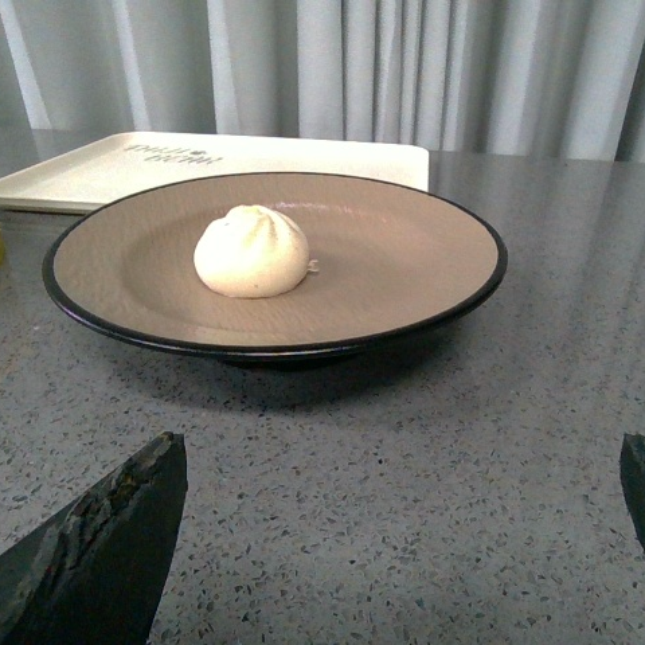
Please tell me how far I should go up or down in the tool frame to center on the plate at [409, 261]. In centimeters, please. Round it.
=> down: 5 centimeters
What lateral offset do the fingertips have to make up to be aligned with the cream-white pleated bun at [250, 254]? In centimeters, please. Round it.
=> left: 5 centimeters
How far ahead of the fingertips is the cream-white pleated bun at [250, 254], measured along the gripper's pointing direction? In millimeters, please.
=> 159 millimeters
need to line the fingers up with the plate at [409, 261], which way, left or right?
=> right
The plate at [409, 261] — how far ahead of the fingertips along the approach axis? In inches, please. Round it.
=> 8 inches
